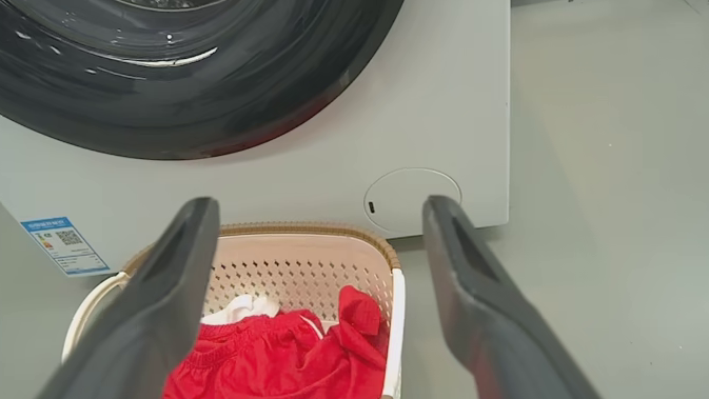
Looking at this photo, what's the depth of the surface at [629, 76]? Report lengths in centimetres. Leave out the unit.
84.3
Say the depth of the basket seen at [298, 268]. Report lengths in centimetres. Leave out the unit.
54.6
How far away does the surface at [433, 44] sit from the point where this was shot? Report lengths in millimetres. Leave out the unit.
470
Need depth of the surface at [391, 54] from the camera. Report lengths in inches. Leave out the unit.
18.6
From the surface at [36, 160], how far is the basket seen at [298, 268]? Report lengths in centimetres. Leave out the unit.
31.0
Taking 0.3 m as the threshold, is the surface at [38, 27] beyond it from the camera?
Yes.
